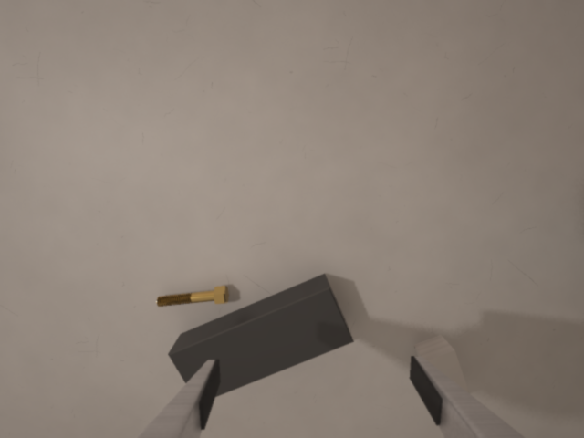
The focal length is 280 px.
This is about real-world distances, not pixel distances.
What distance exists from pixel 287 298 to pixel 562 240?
211mm

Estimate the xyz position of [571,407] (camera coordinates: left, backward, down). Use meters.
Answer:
(-0.240, -0.243, 0.162)

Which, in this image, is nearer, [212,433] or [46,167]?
[46,167]

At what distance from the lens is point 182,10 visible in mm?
178

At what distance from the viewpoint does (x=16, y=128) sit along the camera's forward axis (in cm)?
19.0

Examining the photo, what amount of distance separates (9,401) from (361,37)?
0.388 m

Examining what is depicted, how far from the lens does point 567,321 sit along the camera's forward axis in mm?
226

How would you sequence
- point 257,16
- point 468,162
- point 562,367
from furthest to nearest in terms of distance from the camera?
point 562,367 > point 468,162 > point 257,16

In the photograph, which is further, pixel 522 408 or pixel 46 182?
pixel 522 408

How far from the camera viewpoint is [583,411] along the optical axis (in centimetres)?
24.4

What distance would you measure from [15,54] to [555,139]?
366mm

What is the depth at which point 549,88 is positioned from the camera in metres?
0.191

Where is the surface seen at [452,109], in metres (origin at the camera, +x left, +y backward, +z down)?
(-0.109, -0.193, -0.074)

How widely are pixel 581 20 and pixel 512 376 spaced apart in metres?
0.265

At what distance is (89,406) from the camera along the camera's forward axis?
234 mm

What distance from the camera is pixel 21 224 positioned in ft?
0.666

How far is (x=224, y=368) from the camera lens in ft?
0.655

